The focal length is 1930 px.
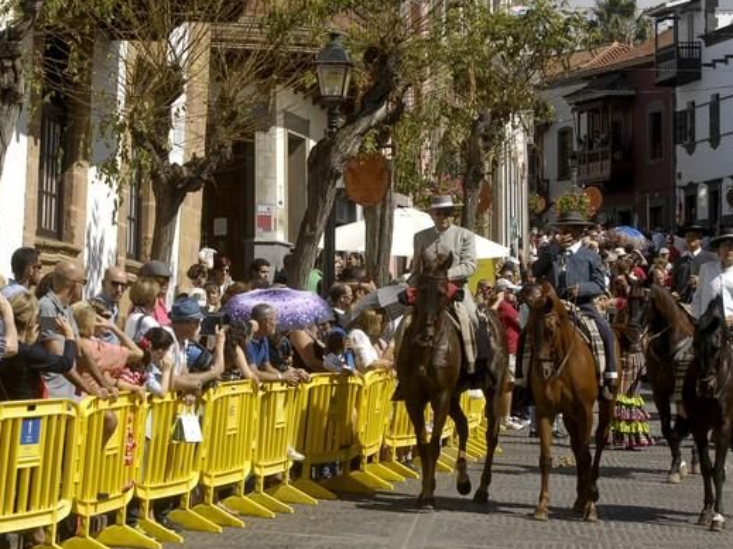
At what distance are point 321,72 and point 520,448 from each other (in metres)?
4.87

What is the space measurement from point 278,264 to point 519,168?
40602 millimetres

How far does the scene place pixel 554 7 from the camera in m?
33.2

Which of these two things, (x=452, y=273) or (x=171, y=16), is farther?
(x=171, y=16)

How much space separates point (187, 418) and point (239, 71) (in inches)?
450

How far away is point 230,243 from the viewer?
34.0m

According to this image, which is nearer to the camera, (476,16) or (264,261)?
(264,261)

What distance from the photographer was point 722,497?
16.0 metres

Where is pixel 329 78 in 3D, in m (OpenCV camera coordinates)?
(-0.41, -2.17, 21.34)

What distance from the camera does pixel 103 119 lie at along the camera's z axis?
22244 millimetres

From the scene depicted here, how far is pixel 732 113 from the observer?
76.1m

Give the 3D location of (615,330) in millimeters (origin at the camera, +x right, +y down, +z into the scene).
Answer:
(2264, 515, 17640)

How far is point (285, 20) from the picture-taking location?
2337cm

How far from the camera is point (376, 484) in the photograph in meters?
17.0

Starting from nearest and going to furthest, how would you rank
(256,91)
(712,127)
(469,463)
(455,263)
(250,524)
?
1. (250,524)
2. (455,263)
3. (469,463)
4. (256,91)
5. (712,127)

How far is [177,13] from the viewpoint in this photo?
21.9m

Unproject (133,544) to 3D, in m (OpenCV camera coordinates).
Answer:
(-1.47, 1.71, 12.21)

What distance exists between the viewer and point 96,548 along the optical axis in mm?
11651

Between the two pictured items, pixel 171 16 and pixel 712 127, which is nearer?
pixel 171 16

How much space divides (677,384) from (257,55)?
10.3 meters

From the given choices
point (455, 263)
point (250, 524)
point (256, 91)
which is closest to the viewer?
point (250, 524)

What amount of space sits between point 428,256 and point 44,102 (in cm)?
723

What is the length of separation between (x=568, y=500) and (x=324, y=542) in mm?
3873
